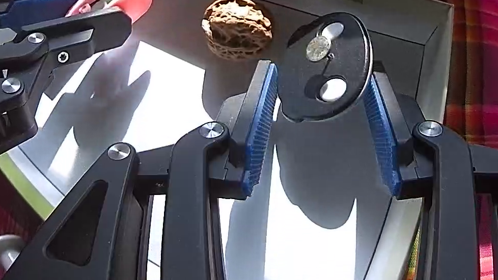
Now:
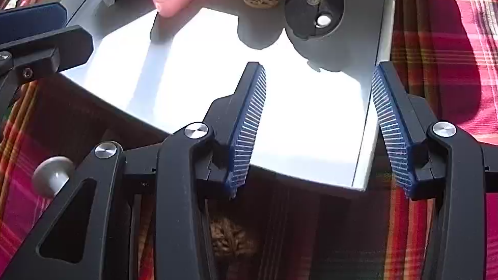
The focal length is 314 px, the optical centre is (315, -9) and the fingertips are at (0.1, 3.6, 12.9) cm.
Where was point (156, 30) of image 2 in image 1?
[91, 84]
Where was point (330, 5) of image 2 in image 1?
[345, 66]
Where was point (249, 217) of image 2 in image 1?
out of view
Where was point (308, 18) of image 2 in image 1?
[308, 84]
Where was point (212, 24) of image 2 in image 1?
[169, 78]
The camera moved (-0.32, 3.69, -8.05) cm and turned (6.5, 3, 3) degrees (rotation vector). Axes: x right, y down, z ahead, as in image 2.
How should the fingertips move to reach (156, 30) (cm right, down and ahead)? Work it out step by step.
Match in image 1: (91, 84)
Lens distortion: too large to triangulate
Depth by eye ≈ 19.8 cm
Right of the camera ≈ -11.1 cm
Down from the camera ≈ 2.7 cm
Offset = (right, down, depth) - fingertips = (-11.1, 2.7, 19.8) - (0.1, 3.6, 12.9) = (-11.2, -0.9, 6.9) cm
If I closed now, would that point be between the fingertips? no
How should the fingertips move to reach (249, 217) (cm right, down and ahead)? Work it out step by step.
Match in image 1: out of view, so can't triangulate
Depth by eye ≈ 12.4 cm
Right of the camera ≈ -3.3 cm
Down from the camera ≈ 11.3 cm
Offset = (right, down, depth) - fingertips = (-3.3, 11.3, 12.4) - (0.1, 3.6, 12.9) = (-3.4, 7.7, -0.5) cm
If I closed now, would that point be between the fingertips? no
